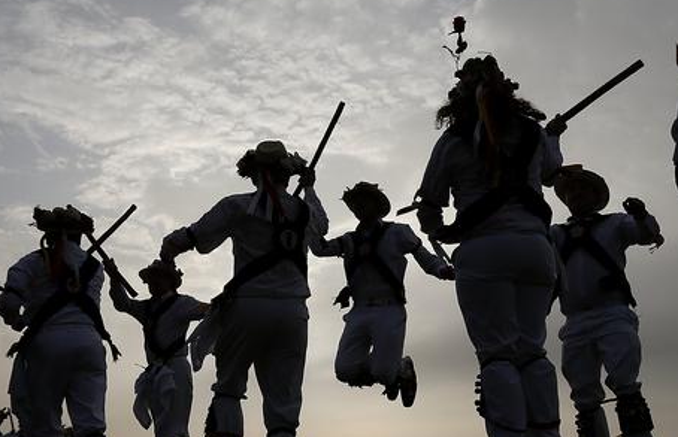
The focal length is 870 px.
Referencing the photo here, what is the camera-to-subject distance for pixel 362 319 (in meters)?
10.2

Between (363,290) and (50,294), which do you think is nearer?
(50,294)

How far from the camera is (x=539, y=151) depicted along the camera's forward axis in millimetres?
6724

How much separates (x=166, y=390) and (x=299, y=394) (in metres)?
5.15

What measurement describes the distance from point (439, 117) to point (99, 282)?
3.36 meters

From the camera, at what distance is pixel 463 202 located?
21.9 feet

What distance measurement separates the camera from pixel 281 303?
7011mm

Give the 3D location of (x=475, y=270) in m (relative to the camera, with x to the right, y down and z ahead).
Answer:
(1.01, 0.39, 6.41)

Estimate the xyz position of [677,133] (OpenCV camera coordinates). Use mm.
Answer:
(1957, -492, 4956)

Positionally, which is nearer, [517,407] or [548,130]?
[517,407]

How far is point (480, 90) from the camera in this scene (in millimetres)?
6667

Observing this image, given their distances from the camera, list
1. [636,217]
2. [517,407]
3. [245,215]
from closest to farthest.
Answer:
1. [517,407]
2. [245,215]
3. [636,217]

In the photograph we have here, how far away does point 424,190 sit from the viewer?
22.3ft

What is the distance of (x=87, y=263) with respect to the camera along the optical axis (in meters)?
7.78

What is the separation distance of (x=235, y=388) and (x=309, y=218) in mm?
1587

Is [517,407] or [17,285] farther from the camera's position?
[17,285]

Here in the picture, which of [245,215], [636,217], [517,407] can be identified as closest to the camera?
[517,407]

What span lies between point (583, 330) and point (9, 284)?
18.1 ft

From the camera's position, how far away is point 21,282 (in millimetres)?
7452

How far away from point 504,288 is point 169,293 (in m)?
6.77

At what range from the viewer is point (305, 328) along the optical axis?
7.12m

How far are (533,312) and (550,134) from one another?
1.87m

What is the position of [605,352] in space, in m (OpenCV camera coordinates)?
(2.68, 1.35, 8.63)
